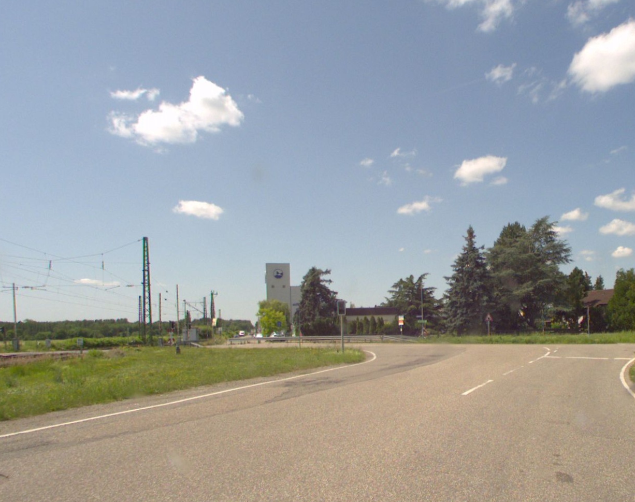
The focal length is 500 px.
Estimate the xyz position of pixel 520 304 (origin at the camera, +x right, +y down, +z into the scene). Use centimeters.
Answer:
(2762, 685, 6413)

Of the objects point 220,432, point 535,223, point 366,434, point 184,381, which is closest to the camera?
point 366,434

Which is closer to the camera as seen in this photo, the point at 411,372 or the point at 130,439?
the point at 130,439

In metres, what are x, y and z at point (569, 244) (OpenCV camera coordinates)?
(34.75, -1.18, 64.86)

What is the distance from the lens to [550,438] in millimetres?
6009

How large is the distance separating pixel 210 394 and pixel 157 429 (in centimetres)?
408

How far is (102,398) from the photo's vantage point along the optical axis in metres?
11.7

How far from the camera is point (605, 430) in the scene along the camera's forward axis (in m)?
6.32

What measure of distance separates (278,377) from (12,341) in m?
60.6

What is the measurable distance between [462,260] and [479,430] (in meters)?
60.7

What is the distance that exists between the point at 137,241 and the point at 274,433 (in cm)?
4975

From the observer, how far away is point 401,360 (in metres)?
21.4

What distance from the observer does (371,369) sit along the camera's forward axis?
55.7 feet

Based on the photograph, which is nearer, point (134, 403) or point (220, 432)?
point (220, 432)

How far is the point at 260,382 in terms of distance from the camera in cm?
1445

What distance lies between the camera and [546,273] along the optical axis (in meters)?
65.3

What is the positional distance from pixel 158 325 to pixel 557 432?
5003cm

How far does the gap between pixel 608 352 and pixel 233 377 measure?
17684 mm

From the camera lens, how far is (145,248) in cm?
5373

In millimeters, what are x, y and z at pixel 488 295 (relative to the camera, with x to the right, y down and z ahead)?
(22436, 5489, 62417)

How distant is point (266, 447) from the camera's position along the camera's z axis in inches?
249

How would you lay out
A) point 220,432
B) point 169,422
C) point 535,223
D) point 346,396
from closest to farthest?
1. point 220,432
2. point 169,422
3. point 346,396
4. point 535,223
